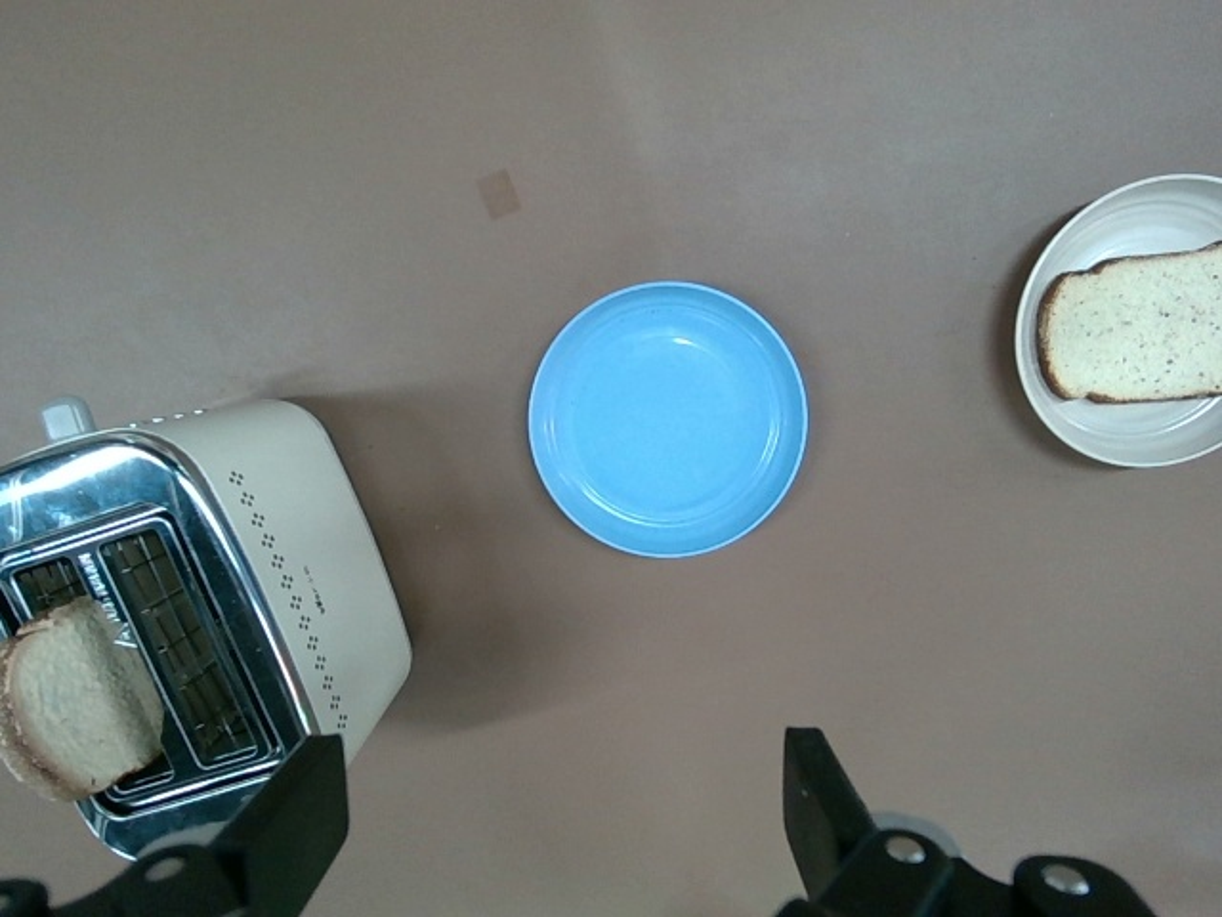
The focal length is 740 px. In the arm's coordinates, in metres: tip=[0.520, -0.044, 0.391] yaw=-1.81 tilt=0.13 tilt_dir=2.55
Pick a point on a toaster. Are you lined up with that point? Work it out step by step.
Toaster: pixel (214, 526)
Where the gripper would land: (626, 442)
Error right in the picture ≈ -0.212 m
Error up in the picture ≈ -0.013 m
Picture right, in the arm's axes = (cos(yaw), sin(yaw)) = (cos(-1.81), sin(-1.81)) = (-0.237, -0.972)
Picture up, in the arm's axes = (-sin(yaw), cos(yaw)) = (0.972, -0.237)
Move = error right × picture right + error up × picture up = -0.212 × (-0.237, -0.972) + (-0.013) × (0.972, -0.237) = (0.038, 0.209) m
Target = tip + move = (0.520, -0.044) + (0.038, 0.209) = (0.558, 0.165) m
Distance to move = √(0.038² + 0.209²) = 0.212 m
Lined up (within 0.02 m)? 0.212 ≥ 0.02, so no
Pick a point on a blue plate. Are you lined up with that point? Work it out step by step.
Blue plate: pixel (669, 400)
Where the gripper would land: (626, 442)
Error right in the picture ≈ 0.032 m
Error up in the picture ≈ 0.030 m
Picture right, in the arm's axes = (cos(yaw), sin(yaw)) = (cos(-1.81), sin(-1.81)) = (-0.237, -0.972)
Picture up, in the arm's axes = (-sin(yaw), cos(yaw)) = (0.972, -0.237)
Move = error right × picture right + error up × picture up = 0.032 × (-0.237, -0.972) + 0.030 × (0.972, -0.237) = (0.022, -0.038) m
Target = tip + move = (0.520, -0.044) + (0.022, -0.038) = (0.542, -0.082) m
Distance to move = √(0.022² + (-0.038)²) = 0.044 m
Lined up (within 0.02 m)? 0.044 ≥ 0.02, so no
